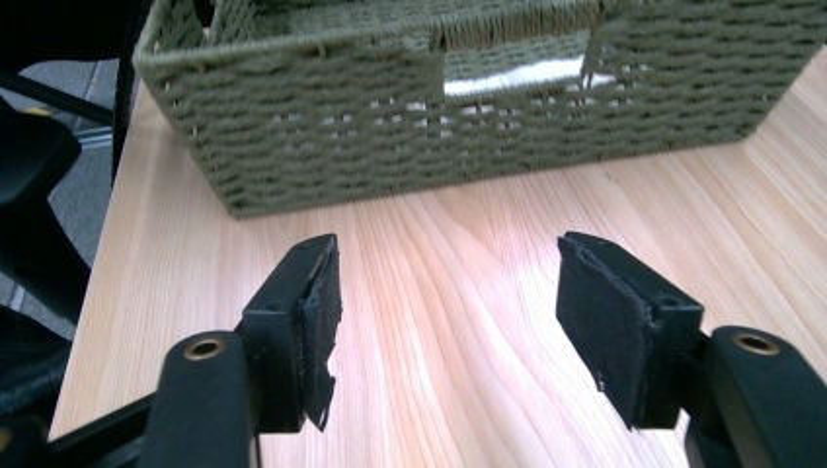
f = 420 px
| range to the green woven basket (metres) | 0.23 |
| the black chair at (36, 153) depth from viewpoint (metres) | 0.30 |
